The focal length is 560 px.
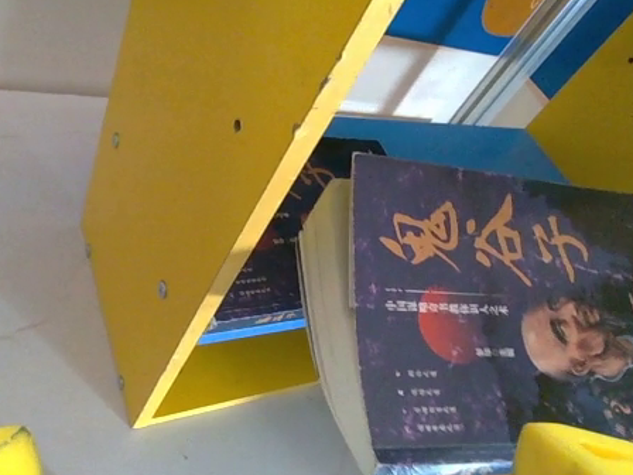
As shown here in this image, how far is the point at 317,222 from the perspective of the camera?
0.300 metres

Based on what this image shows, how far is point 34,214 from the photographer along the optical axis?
477 mm

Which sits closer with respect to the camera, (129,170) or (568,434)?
(568,434)

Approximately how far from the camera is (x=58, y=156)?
1.738ft

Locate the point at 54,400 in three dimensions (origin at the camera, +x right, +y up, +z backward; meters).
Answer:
(-0.192, -0.120, -0.390)

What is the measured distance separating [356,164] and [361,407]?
11.6 cm

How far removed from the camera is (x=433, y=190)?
29.2 centimetres

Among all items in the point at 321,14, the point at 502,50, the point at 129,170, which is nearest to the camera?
the point at 321,14

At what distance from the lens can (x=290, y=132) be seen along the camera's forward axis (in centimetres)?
21.1

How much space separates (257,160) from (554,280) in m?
0.174

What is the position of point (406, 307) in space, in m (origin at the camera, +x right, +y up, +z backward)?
(0.041, -0.033, -0.264)

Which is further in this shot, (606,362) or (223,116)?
(606,362)

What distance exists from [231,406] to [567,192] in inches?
11.64

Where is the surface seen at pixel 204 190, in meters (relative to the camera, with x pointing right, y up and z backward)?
(-0.056, 0.024, -0.274)

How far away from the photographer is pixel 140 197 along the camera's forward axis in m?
0.352

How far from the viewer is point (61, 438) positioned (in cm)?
37.6

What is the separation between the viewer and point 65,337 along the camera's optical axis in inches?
16.62

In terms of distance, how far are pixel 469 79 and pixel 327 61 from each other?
748 mm

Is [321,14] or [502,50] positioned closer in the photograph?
[321,14]

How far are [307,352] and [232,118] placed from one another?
308 millimetres

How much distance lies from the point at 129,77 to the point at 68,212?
0.633 ft

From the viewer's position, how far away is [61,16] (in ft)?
1.731

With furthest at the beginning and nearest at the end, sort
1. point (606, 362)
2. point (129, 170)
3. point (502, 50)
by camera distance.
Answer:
1. point (502, 50)
2. point (129, 170)
3. point (606, 362)
